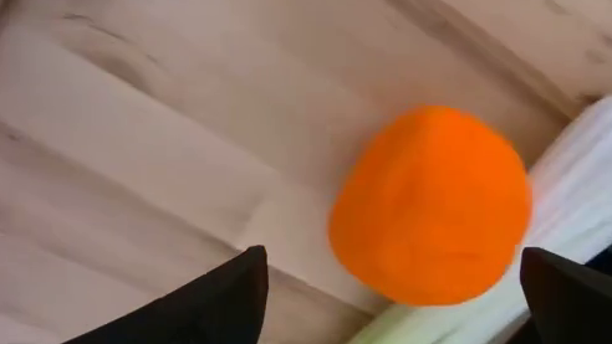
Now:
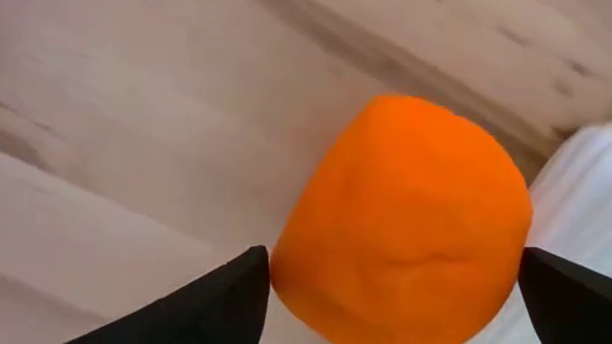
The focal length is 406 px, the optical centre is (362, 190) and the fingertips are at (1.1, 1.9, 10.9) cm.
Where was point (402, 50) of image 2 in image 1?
[455, 11]
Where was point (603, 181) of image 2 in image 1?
out of view
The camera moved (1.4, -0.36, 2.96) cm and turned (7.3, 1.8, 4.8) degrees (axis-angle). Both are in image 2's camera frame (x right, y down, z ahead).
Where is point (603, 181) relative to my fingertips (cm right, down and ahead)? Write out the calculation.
In image 1: out of view, so can't triangulate
Depth by eye: about 12.2 cm
Right of the camera = (x - centre x) * depth / focal length = (603 - 362) * 12.2 / 406 = 7.2 cm
Down from the camera = (y - centre y) * depth / focal length = (181 - 190) * 12.2 / 406 = -0.3 cm
From the fingertips = (right, down, depth) - fingertips = (7.2, -0.3, 12.2) - (1.1, 1.9, 10.9) = (6.1, -2.2, 1.3) cm
Between the fingers? no
